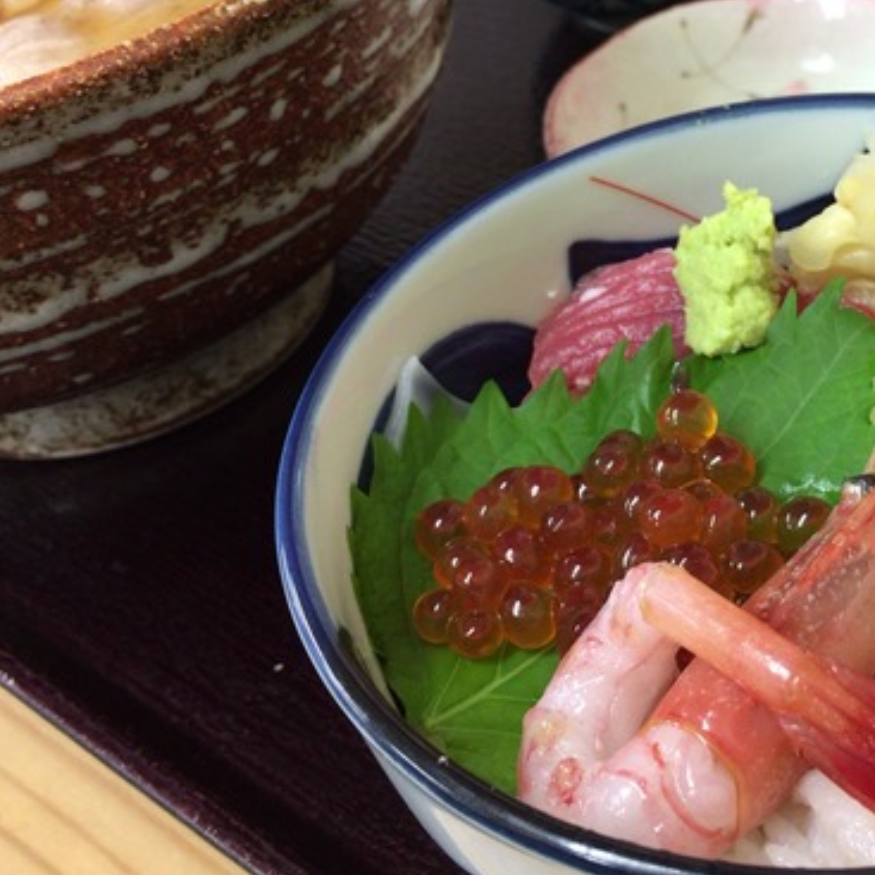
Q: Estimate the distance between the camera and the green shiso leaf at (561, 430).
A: about 30.1 centimeters
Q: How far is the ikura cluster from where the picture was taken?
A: about 28.4 centimeters
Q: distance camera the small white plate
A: about 41.3 centimeters
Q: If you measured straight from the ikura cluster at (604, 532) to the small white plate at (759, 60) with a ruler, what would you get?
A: about 15.2 centimeters
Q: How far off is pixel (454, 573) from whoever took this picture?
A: about 27.8 centimeters
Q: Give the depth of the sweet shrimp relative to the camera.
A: about 24.5 centimeters
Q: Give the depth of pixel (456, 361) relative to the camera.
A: about 30.7 centimeters
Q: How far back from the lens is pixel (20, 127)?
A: about 26.5 centimeters
